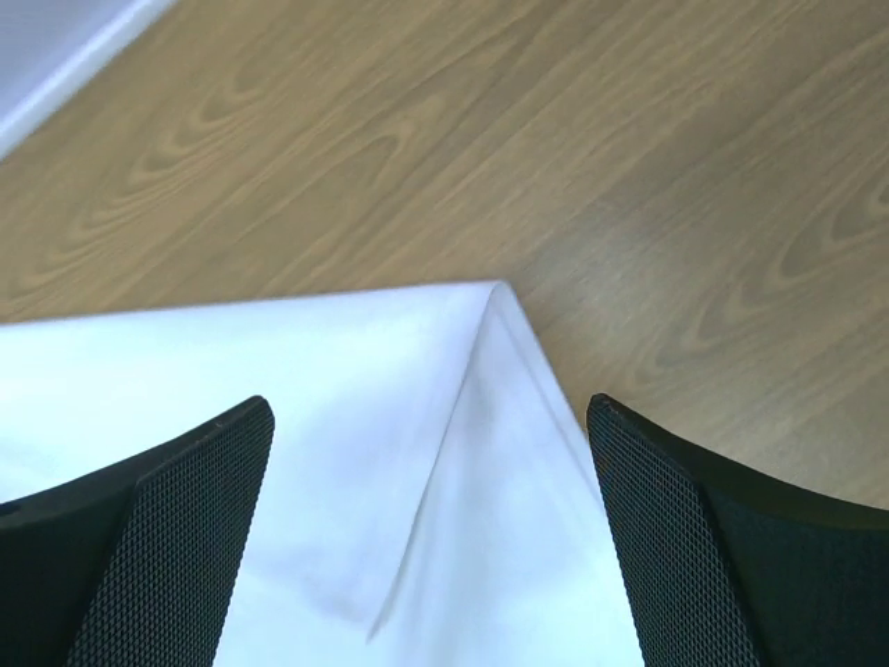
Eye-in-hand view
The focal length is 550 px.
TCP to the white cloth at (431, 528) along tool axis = 1.7 centimeters
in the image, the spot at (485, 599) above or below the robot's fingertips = below
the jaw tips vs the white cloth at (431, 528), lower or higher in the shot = higher
